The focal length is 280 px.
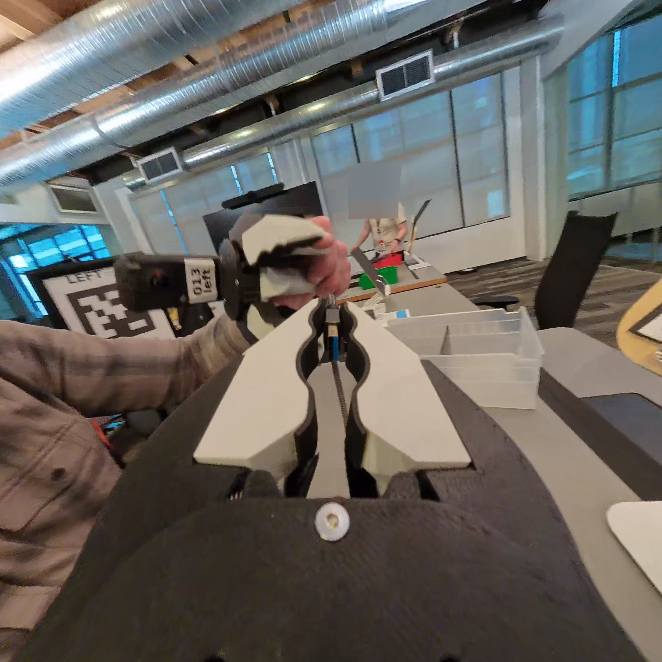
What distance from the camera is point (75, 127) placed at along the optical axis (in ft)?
9.804

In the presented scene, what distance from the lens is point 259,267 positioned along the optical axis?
22.0cm

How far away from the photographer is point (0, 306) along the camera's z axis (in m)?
4.468

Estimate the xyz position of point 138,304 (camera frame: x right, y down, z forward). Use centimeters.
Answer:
(-14.9, -2.0, 21.5)

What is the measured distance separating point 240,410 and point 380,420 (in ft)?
0.124

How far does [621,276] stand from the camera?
2979mm

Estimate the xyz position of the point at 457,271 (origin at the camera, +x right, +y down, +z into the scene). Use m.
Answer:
(2.274, -1.061, 4.985)

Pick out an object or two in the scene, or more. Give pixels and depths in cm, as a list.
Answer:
- grey table [591,361]: 50.0 cm
- person [385,232]: 329.0 cm
- USB plug [332,334]: 12.5 cm
- black chair [569,265]: 103.3 cm

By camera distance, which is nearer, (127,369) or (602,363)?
(127,369)

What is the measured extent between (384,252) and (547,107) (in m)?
3.281

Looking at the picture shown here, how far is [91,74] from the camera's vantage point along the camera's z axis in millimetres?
2239

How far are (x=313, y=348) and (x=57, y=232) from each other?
691.9cm

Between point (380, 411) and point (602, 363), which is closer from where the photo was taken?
point (380, 411)

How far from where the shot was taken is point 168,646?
0.037 metres

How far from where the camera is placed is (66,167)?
132.29 inches

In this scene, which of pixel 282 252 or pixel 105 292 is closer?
pixel 282 252

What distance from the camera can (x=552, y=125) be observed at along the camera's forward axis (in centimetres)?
386.7

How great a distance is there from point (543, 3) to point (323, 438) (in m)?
5.792
